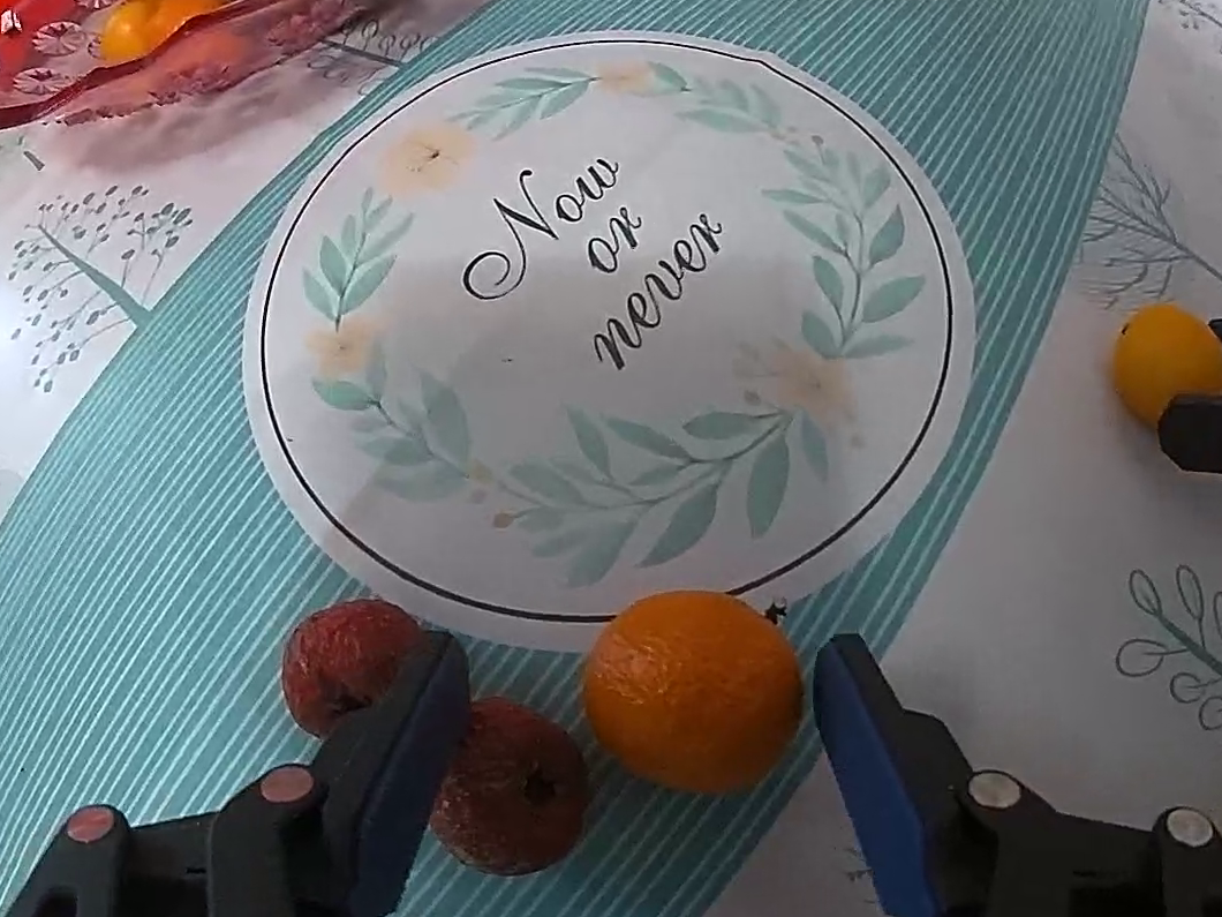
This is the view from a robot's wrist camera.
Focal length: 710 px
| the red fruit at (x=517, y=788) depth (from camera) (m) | 0.114 |
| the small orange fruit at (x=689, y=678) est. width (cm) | 3.7 |
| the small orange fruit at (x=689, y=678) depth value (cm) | 10.8 |
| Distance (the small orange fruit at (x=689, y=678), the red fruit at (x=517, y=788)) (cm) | 3.7 |
